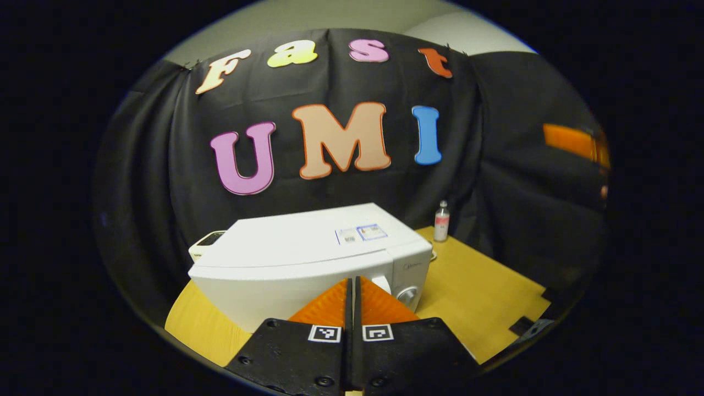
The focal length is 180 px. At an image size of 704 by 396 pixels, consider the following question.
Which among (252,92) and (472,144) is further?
(472,144)

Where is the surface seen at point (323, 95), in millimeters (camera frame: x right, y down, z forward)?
(-108, -445, 533)

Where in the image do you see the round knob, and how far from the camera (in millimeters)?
(408, 295), 247 millimeters

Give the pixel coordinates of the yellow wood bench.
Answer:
(484, 291)

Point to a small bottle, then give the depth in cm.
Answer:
(441, 221), 59.7 cm

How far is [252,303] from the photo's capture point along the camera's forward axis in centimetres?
17.9

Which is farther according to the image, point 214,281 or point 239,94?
point 239,94

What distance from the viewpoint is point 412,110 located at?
1.948 ft

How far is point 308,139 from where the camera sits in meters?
0.562

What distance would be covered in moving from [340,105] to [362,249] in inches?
22.63

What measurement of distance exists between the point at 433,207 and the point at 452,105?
1.896 ft

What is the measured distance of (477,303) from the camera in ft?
0.936

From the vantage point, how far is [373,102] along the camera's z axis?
56.7 cm

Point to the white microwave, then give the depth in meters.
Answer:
(308, 258), 0.226 meters

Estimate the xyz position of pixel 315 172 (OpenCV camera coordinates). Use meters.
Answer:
(-0.129, -0.116, 0.606)

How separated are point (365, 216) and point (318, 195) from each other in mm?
309

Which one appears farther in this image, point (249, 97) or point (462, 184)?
point (462, 184)

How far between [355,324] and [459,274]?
50.5cm

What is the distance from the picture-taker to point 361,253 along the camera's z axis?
23.3cm

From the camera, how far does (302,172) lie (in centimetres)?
59.8

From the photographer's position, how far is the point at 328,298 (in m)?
0.104
